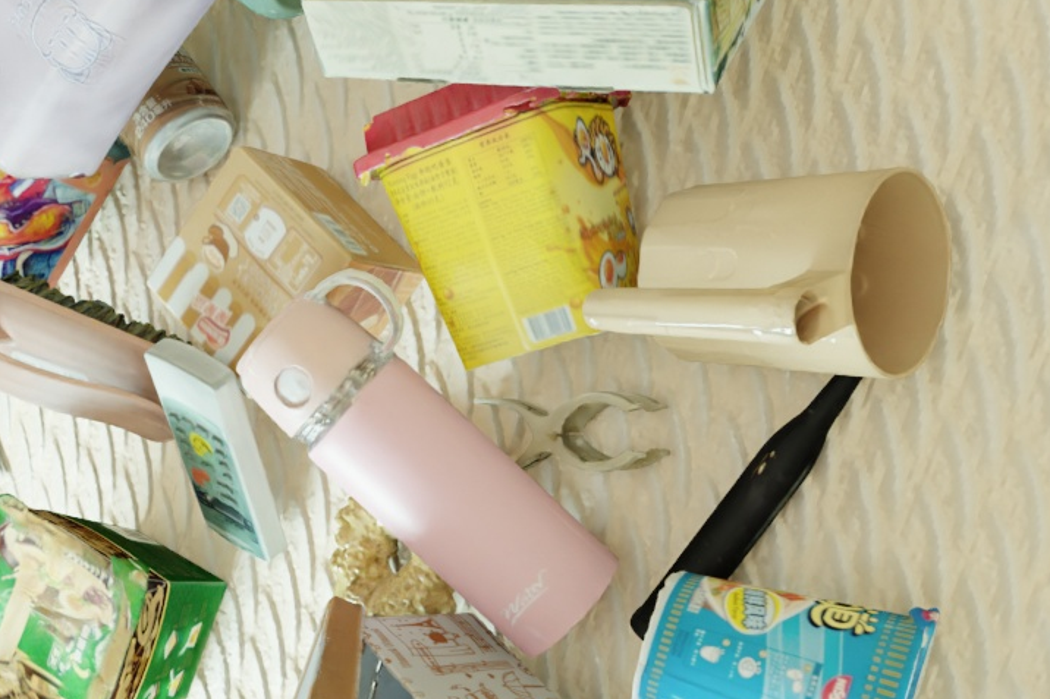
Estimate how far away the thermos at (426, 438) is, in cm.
63.6
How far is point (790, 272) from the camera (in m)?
0.514
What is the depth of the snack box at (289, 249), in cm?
71.2
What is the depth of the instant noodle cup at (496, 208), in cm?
63.2
